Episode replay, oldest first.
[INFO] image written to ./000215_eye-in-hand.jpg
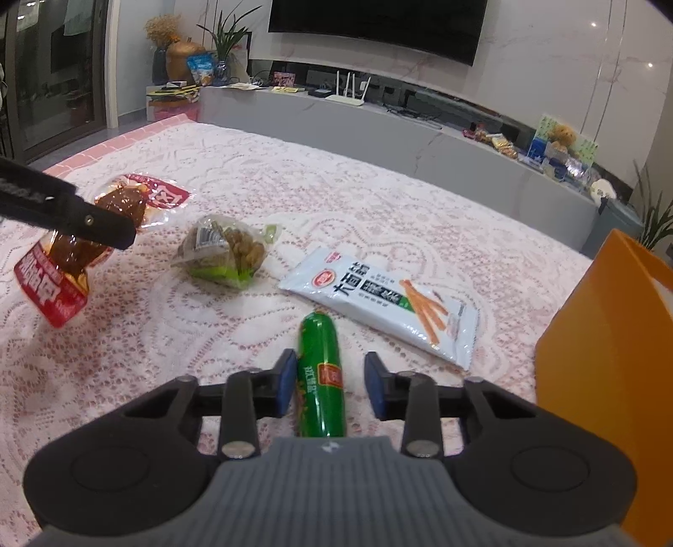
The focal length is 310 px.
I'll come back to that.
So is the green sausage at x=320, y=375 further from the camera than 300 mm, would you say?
Nope.
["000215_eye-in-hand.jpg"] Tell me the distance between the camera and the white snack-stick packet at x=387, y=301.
It's roughly 213 mm from the lens.
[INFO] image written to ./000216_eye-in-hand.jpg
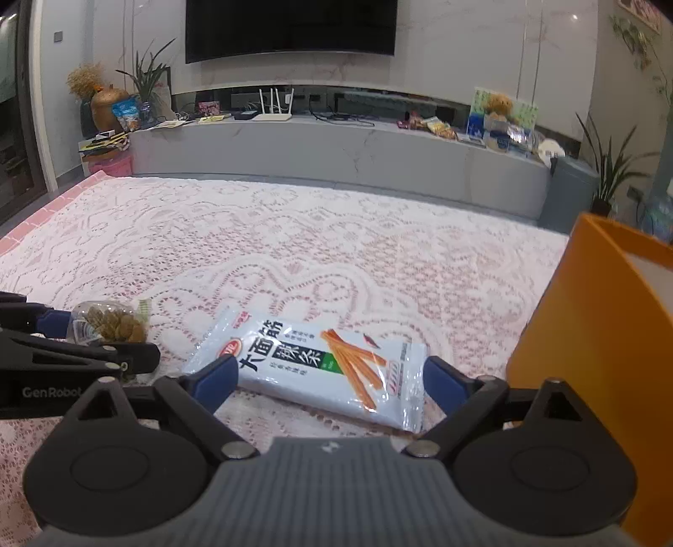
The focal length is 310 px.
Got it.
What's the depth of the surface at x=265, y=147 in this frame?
Close to 1518 mm.
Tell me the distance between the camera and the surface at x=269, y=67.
Roughly 1459 mm from the viewpoint.
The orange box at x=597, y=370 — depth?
Around 90 mm.
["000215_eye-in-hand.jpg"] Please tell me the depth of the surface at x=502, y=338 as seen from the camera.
About 218 mm.
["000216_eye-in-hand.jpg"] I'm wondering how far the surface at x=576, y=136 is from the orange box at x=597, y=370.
It comes to 2001 mm.
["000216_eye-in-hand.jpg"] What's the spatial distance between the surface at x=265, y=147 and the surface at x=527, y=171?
I'd say 1348 mm.
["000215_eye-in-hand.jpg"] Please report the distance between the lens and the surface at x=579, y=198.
1169 mm.
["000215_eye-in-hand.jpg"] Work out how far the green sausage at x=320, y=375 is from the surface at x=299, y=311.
About 80 mm, straight-line.
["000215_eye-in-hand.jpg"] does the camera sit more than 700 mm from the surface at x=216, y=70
Yep.
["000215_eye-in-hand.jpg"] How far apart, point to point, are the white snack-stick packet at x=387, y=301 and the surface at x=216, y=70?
Best guess: 2198 mm.
